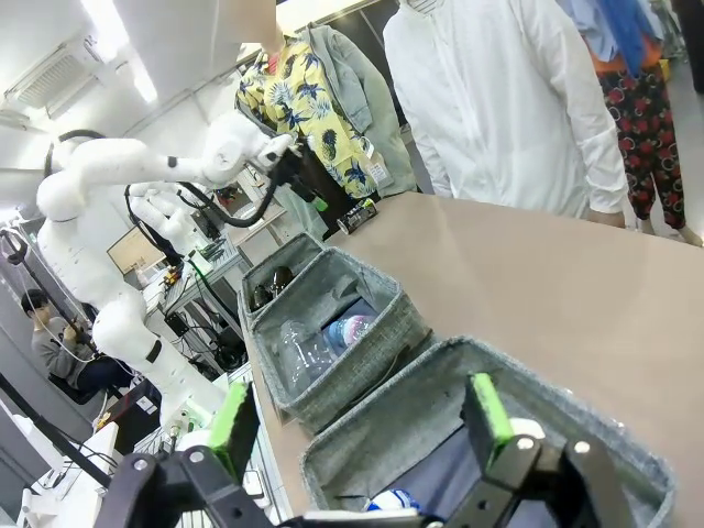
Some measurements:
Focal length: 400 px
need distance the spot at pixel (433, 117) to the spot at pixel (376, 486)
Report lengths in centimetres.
Straight line: 74.5 centimetres.
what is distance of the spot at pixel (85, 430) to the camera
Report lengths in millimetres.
Its depth is about 2744 millimetres.
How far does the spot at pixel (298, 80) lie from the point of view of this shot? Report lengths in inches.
The spot at pixel (298, 80) sits about 45.8 inches away.
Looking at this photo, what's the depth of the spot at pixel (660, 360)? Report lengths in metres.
Roughly 0.310 metres.
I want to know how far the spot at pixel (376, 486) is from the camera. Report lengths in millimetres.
The spot at pixel (376, 486) sits about 383 millimetres away.
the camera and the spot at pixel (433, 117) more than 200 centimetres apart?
no
